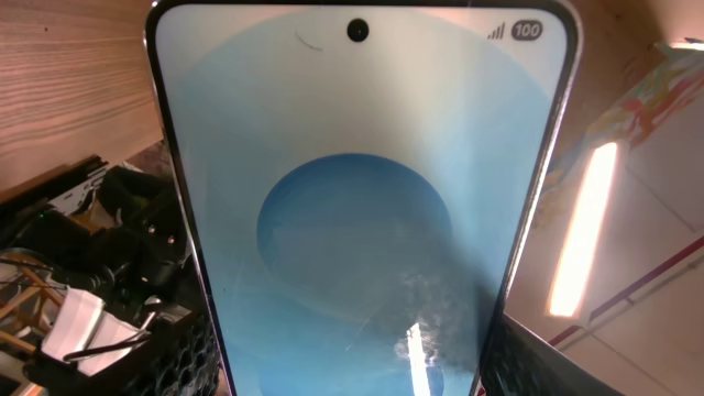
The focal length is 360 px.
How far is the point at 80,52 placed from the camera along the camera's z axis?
0.378m

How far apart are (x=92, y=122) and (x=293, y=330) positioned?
54.5 cm

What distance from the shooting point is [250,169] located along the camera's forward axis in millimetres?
71

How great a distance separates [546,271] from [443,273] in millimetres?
2137

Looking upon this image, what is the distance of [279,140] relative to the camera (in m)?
0.068

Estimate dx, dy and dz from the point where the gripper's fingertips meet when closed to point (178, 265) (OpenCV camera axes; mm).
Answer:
(-219, 50, 353)

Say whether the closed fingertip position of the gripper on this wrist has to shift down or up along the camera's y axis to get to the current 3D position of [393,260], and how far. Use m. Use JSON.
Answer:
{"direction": "up", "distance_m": 0.020}

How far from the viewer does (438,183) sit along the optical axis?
7.1 centimetres

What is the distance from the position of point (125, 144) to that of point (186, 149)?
2.229 ft

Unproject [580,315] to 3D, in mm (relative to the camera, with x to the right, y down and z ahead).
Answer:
(1102, 562, 1710)

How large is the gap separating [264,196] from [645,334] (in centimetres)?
226.7

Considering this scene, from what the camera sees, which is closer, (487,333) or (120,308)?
(487,333)

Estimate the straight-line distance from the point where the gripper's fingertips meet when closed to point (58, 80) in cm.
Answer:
45.0

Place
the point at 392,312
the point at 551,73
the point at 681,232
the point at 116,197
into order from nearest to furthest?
the point at 551,73, the point at 392,312, the point at 116,197, the point at 681,232

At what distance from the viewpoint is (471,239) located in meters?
0.076

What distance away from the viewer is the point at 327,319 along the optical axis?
8.7 cm

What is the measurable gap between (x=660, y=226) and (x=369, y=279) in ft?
7.145

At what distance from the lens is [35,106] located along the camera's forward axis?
0.372 metres

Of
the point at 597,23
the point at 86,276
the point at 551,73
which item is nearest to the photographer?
the point at 551,73

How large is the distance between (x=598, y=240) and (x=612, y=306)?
384mm

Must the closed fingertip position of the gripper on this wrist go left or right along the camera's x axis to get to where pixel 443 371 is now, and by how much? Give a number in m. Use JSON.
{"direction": "right", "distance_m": 0.024}

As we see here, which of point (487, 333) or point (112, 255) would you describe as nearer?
point (487, 333)

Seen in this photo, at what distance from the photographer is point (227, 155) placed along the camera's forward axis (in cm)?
7.0

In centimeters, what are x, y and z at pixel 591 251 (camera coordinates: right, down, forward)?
(112.9, 24.7, 167.2)

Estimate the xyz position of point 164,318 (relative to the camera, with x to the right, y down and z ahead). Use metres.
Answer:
(-0.255, 0.162, 0.480)

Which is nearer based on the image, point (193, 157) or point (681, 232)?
point (193, 157)

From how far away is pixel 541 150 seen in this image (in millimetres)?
67
